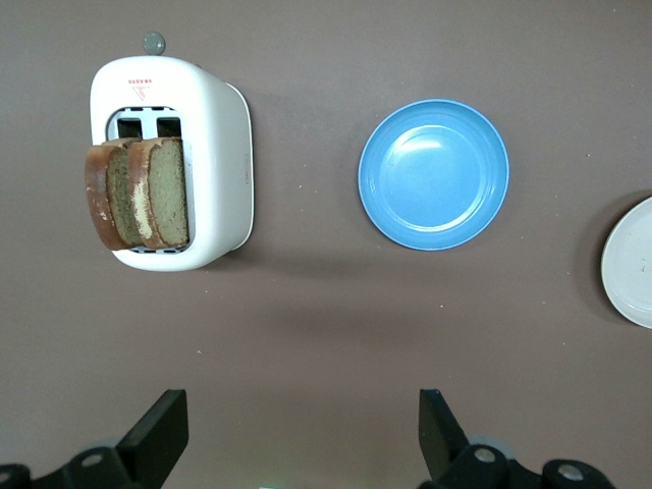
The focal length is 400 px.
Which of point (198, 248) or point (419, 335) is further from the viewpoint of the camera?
point (419, 335)

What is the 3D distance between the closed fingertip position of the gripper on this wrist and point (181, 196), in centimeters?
30.2

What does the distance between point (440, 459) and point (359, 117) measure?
1.584 ft

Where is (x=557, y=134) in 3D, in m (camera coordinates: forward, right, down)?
(0.527, 0.308, -0.154)

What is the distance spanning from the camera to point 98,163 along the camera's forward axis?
1.127 ft

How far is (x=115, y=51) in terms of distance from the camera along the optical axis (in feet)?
1.77

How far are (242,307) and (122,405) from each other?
0.28 m

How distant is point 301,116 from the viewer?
0.54 metres

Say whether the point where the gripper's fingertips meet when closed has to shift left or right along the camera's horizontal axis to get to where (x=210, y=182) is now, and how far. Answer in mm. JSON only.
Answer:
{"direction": "left", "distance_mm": 113}

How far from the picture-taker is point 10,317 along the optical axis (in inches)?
24.72

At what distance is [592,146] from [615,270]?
175mm

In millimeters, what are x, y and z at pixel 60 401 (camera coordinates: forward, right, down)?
(654, -449, 256)

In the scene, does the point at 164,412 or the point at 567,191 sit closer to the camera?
the point at 164,412

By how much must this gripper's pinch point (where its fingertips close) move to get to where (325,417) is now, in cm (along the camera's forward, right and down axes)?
(46.6, 0.4, 20.7)

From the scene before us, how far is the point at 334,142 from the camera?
1.788 feet

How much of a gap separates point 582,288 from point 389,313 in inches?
10.99

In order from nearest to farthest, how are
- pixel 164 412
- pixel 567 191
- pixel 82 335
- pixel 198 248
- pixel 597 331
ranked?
pixel 164 412
pixel 198 248
pixel 567 191
pixel 597 331
pixel 82 335

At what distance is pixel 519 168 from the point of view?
539 millimetres

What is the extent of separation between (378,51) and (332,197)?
20.1cm

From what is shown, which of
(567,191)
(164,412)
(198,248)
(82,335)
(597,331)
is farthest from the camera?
(82,335)

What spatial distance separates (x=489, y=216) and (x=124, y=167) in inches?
17.35

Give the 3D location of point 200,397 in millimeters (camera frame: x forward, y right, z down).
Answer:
(637, -209, 241)

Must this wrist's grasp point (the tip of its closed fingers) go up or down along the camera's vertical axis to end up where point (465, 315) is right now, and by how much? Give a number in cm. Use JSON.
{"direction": "down", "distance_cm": 3.6}

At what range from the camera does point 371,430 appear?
0.63 metres

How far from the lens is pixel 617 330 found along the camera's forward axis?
575 mm

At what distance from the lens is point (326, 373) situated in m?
0.61

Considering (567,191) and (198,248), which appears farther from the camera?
(567,191)
